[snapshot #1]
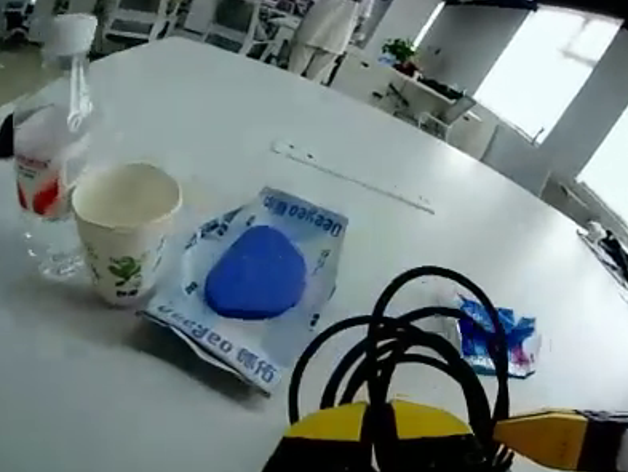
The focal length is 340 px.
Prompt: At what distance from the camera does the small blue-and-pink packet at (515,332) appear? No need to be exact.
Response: about 33 cm

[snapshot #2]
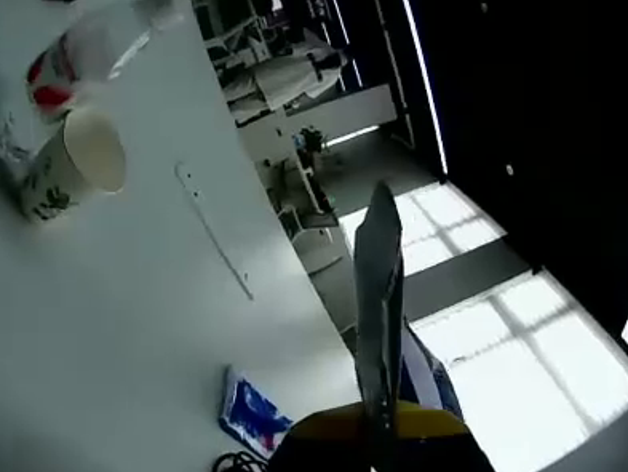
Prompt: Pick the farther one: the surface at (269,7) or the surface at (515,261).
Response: the surface at (515,261)

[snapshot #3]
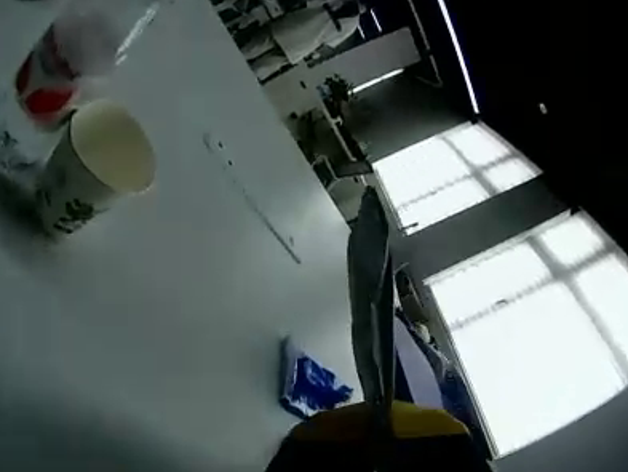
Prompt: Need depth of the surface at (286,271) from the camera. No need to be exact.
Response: about 57 cm

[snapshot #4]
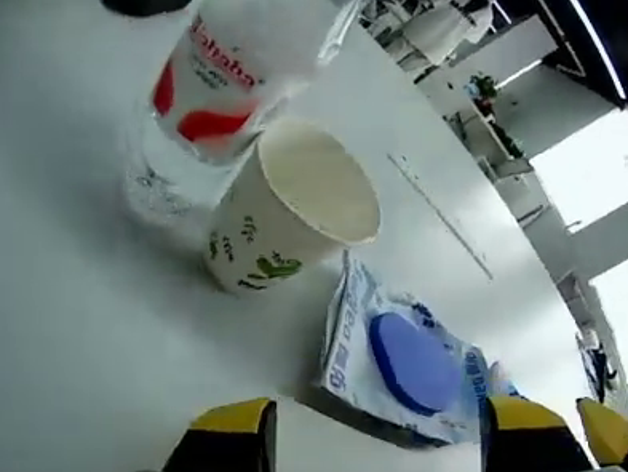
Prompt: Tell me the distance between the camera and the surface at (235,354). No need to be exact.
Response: about 17 cm

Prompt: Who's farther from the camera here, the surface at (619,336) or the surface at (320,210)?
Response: the surface at (619,336)

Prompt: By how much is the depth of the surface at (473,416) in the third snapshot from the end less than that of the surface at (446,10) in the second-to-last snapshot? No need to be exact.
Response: 125 cm

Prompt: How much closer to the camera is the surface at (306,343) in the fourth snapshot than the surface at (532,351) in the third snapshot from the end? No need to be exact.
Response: 205 cm

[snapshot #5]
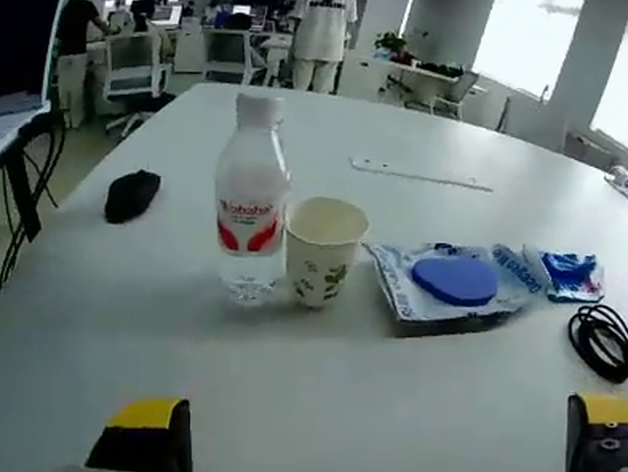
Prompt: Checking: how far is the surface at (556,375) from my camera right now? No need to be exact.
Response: about 25 cm

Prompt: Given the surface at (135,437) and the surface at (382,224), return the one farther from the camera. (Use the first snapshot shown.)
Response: the surface at (382,224)

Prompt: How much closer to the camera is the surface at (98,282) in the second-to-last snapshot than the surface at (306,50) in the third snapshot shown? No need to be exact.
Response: 235 cm

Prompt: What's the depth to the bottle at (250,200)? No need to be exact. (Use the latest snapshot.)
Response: about 23 cm

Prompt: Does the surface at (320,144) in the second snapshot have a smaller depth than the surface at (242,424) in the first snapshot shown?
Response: no

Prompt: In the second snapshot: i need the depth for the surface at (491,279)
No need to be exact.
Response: about 304 cm

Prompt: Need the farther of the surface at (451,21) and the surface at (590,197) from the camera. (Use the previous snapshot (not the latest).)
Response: the surface at (590,197)

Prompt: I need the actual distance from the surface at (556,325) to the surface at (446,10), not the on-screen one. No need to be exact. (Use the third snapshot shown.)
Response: about 382 cm

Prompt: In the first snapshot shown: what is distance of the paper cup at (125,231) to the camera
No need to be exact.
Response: about 17 cm

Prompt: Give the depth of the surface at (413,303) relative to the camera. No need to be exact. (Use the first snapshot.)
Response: about 34 cm

